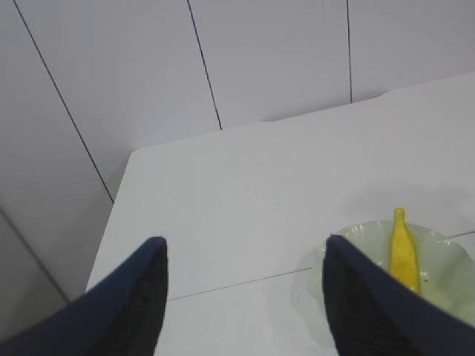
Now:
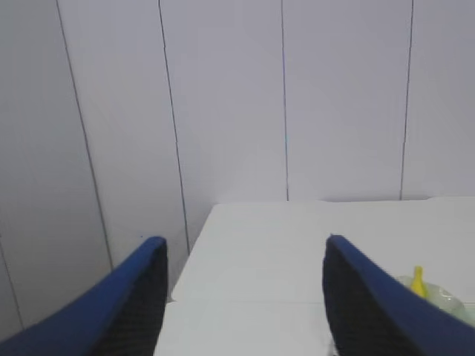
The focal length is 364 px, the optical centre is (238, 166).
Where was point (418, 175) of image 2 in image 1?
[368, 68]
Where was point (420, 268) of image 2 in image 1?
[402, 209]
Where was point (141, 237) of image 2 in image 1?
[50, 209]
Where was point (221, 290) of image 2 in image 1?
hidden
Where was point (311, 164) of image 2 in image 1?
[240, 78]
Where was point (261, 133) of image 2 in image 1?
[167, 48]
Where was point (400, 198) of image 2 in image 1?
[351, 100]
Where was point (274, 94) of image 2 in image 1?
out of view
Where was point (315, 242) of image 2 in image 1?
[261, 183]
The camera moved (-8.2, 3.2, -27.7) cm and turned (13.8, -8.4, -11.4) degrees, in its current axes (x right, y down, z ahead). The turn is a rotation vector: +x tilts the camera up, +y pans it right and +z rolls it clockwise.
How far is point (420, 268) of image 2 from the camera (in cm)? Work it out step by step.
In image 1: (402, 209)
Lens distortion: small
Without the rotation = (402, 209) rotated by (-13.8, 8.4, 11.4) degrees = (463, 354)
Disparity in y = 354 - 268 = 86 px
Pixels from centre = 354 - 166 = 188 px
Depth = (focal length * move down - pixels from centre * move ahead) / disparity = (364 * 3.2 - 188 * (-27.7)) / 86 = (1164.8 - (-5207.6)) / 86 = 6372.4 / 86 = 74.1 cm
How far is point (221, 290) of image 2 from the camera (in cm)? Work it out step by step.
In image 1: hidden, so can't triangulate
Depth ~ 86.6 cm
